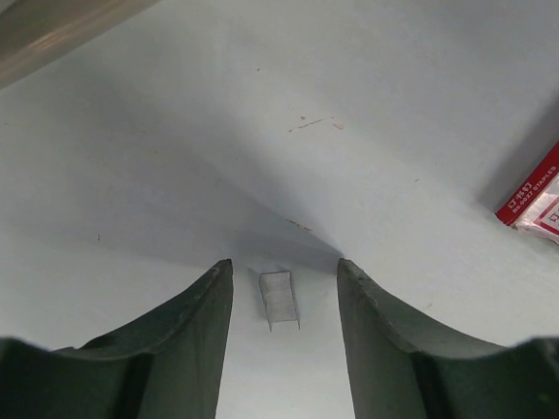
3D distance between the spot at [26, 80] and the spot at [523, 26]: 15.3 cm
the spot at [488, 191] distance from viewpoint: 13.1 cm
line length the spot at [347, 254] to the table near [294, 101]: 6.1 cm
